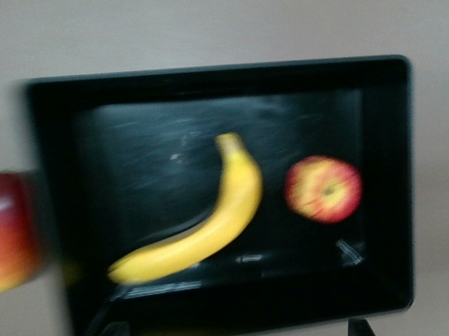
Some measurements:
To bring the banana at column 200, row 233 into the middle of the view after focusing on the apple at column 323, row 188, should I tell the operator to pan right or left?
left
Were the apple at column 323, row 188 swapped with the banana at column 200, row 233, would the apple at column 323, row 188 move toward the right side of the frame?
no
